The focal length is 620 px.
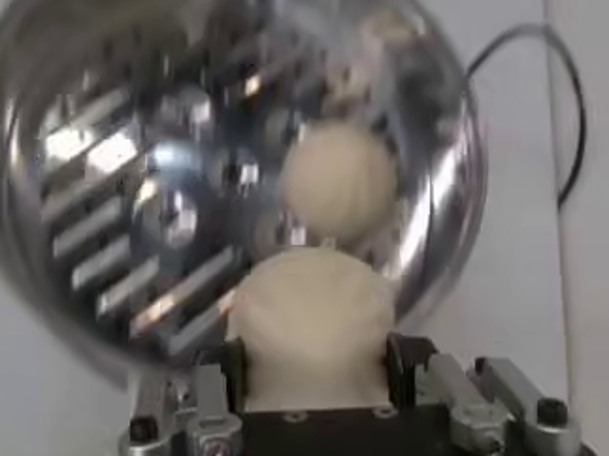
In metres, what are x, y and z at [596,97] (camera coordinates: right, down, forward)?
(0.317, -0.143, 0.678)

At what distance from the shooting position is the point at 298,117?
1.436 feet

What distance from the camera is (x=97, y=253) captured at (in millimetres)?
382

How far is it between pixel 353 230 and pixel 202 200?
10.0cm

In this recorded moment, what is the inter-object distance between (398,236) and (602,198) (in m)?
0.353

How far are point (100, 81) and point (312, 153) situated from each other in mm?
154

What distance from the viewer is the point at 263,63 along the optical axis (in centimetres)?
44.6

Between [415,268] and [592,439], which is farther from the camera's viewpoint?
[592,439]

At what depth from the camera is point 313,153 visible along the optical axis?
390 millimetres

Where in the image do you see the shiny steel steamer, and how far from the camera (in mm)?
(55,98), 405 mm

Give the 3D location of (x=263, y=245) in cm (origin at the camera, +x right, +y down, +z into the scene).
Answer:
(-2.7, 1.1, 40.7)

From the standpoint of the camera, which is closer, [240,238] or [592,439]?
[240,238]

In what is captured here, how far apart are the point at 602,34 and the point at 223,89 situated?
494mm

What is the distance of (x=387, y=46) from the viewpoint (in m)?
0.421

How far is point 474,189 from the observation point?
375mm

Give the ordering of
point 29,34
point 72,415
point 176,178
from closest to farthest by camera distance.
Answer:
point 29,34
point 176,178
point 72,415

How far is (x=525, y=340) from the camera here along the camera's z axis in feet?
1.960

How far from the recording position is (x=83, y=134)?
0.403 m
